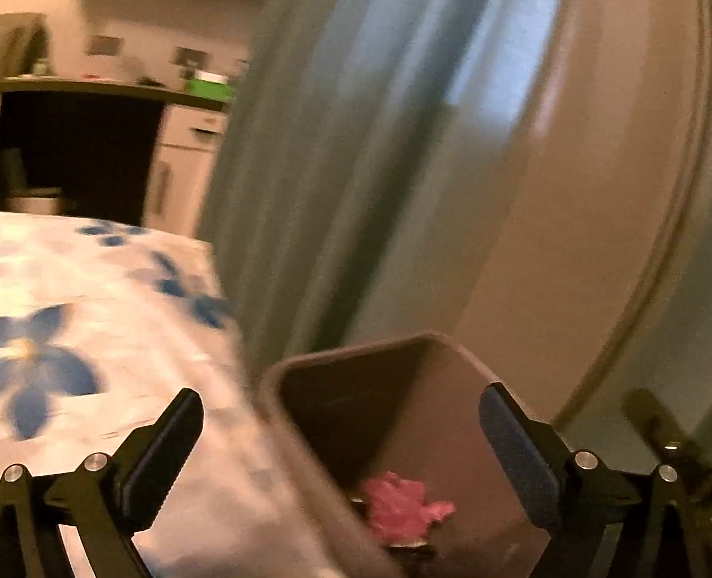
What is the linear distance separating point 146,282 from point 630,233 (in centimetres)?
46.0

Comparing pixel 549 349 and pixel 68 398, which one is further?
pixel 549 349

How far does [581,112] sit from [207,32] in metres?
1.68

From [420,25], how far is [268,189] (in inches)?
20.02

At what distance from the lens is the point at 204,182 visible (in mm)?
1128

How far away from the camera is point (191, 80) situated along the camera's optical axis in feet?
4.15

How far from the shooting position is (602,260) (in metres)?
0.29

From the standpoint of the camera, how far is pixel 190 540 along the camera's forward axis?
0.11 meters

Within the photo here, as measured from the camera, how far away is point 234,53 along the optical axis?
133.4 centimetres

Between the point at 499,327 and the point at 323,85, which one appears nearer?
the point at 499,327

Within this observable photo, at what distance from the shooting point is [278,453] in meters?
0.20

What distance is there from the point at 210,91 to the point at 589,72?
1399 mm

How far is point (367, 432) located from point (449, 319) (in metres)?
0.21

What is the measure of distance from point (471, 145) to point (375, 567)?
51.0cm

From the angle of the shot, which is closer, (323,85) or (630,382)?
(630,382)

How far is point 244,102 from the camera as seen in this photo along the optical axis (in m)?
0.91

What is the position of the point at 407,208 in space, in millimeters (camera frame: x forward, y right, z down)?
(589, 91, -142)

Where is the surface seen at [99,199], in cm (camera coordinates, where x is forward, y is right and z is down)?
(104.7, -101.1, -36.4)

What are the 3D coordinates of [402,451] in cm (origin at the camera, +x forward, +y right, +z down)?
(39.2, 5.9, 20.3)

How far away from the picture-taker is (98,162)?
971mm

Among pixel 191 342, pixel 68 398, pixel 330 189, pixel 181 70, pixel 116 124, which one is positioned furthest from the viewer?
pixel 181 70

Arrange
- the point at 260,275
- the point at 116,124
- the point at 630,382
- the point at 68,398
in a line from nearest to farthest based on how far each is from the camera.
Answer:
the point at 68,398
the point at 630,382
the point at 260,275
the point at 116,124

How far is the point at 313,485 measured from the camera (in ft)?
0.53
